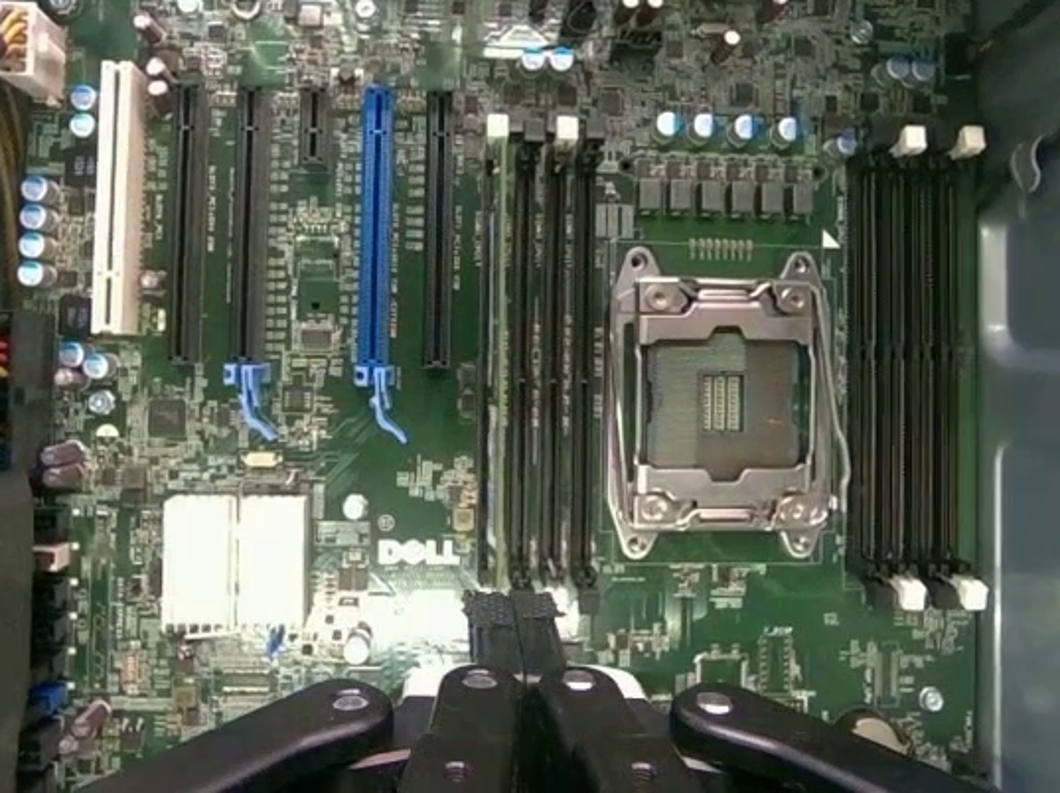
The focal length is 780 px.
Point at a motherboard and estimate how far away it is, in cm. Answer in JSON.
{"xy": [504, 279], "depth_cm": 25.9}
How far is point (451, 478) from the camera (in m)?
0.26
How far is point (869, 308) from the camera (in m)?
0.27
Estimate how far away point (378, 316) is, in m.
0.25
